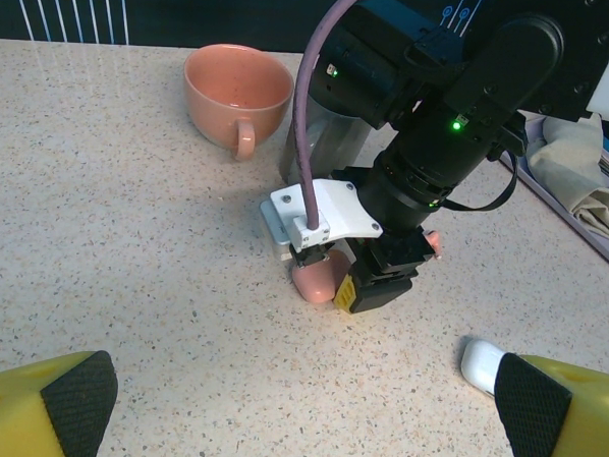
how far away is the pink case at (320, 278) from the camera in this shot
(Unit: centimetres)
The camera is 35.7 centimetres from the pink case at (320, 278).
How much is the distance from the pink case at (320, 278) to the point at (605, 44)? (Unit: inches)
My estimate is 9.9 inches.
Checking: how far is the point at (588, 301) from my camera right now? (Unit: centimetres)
I'd say 45.2 centimetres.
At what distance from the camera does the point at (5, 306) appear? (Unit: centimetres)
I'd say 29.6 centimetres.
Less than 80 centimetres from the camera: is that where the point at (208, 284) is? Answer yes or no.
Yes
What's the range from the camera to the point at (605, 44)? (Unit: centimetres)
Looks like 17.5 centimetres.
